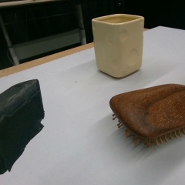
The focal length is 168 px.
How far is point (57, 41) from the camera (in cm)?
169.8
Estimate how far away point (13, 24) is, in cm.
147.2
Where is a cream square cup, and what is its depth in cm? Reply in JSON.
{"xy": [119, 42], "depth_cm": 29.5}
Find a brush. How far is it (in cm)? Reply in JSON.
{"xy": [160, 108], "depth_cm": 20.4}
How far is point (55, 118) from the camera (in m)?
0.256
